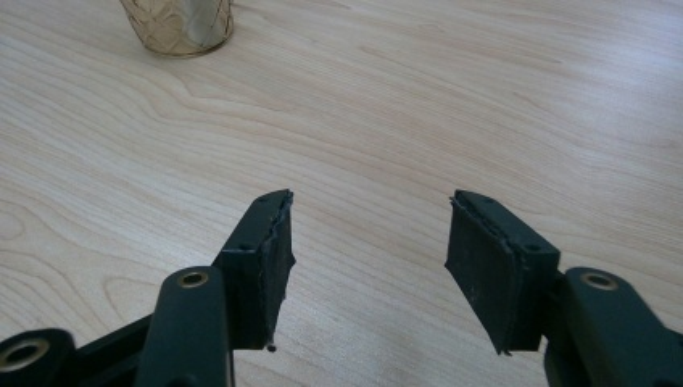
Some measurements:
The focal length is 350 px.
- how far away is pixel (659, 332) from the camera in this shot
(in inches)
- Around 2 inches.
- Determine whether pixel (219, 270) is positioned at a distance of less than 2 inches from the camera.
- nope
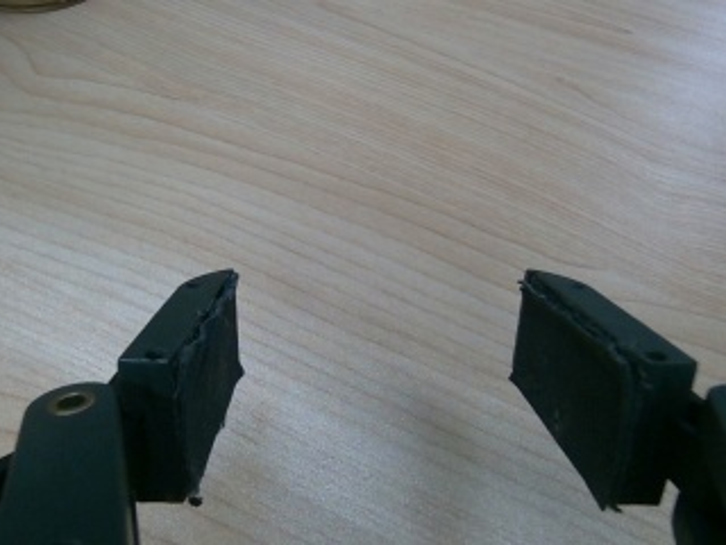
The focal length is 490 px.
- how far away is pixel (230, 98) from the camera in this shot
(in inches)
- Around 8 inches.
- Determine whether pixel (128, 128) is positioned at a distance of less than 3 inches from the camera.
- nope
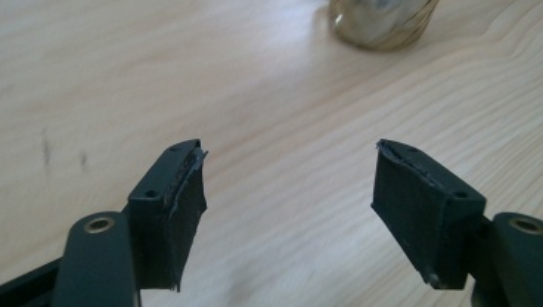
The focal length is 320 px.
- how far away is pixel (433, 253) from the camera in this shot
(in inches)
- Around 3 inches.
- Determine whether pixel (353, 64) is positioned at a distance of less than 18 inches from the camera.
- yep
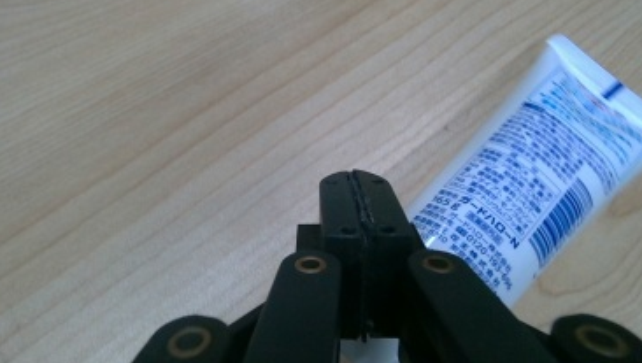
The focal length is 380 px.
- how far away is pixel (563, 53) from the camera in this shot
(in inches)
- Around 6 inches.
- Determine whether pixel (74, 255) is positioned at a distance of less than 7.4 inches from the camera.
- yep
